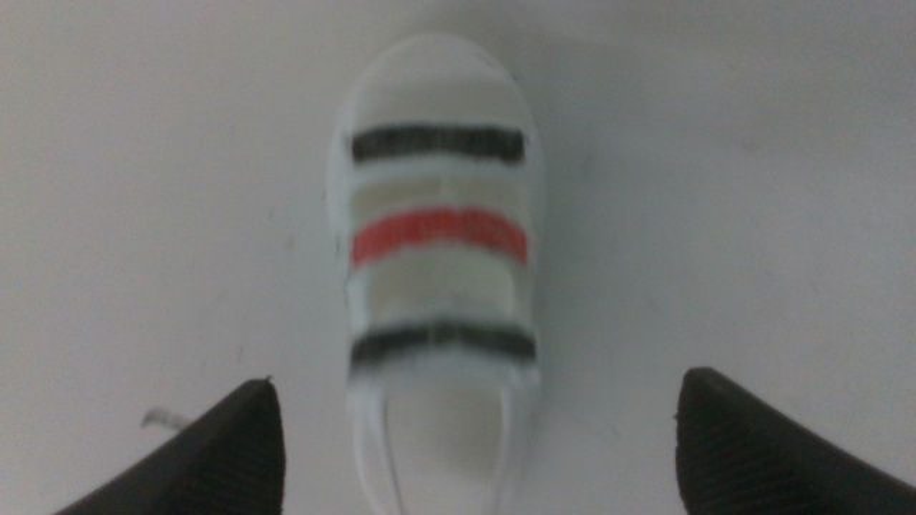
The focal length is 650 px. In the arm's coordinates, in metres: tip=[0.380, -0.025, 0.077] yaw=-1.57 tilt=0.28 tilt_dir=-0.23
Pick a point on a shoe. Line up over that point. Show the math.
Shoe: at (435, 258)
Where the gripper would land: (473, 372)
Offset right in the picture ≈ -0.008 m
Offset up in the picture ≈ 0.026 m
Picture right, in the arm's axes = (cos(yaw), sin(yaw)) = (cos(-1.57), sin(-1.57)) = (0.001, -1.000)
Picture up, in the arm's axes = (-sin(yaw), cos(yaw)) = (1.000, 0.001)
Move = offset right × picture right + offset up × picture up = -0.008 × (0.001, -1.000) + 0.026 × (1.000, 0.001) = (0.026, 0.008) m
Goal = tip + move = (0.380, -0.025) + (0.026, 0.008) = (0.406, -0.017) m
Distance to move = √(0.026² + 0.008²) = 0.027 m
Lined up already (within 0.02 m)? 0.027 ≥ 0.02, so no
